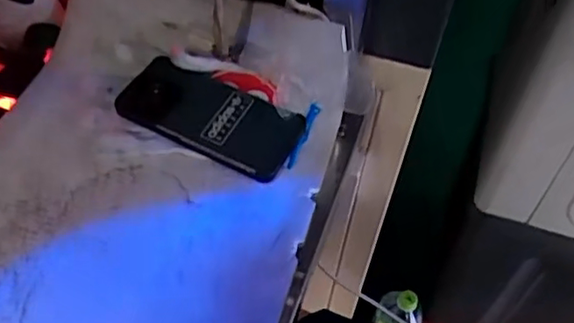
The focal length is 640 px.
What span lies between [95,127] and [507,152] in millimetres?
486

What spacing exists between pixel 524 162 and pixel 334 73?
0.32m

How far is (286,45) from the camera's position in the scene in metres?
0.60

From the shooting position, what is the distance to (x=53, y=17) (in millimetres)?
637

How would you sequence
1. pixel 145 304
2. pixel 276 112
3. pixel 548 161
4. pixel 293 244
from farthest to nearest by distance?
1. pixel 548 161
2. pixel 276 112
3. pixel 293 244
4. pixel 145 304

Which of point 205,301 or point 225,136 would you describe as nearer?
point 205,301

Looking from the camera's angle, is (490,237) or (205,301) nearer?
(205,301)

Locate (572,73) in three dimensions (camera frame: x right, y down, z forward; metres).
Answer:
(0.291, -0.090, 0.655)

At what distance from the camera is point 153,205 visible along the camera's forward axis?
52.7 centimetres

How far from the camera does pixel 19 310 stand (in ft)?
1.50

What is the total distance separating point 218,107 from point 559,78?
1.169ft

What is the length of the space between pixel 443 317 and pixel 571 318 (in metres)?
0.20

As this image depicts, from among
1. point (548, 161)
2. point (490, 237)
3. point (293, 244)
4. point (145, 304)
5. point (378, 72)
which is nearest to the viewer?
point (145, 304)

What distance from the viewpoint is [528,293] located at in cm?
99.4

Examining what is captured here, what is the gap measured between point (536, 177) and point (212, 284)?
0.47m

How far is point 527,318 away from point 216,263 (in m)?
0.78

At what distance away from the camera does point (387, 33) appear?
620 mm

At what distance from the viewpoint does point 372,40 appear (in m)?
0.62

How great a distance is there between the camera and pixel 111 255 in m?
0.49

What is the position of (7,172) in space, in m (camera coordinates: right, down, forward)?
(-0.236, 0.010, 0.531)

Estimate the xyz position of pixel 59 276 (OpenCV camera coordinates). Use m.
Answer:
(-0.172, 0.086, 0.475)

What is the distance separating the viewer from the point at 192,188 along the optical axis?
1.770 feet
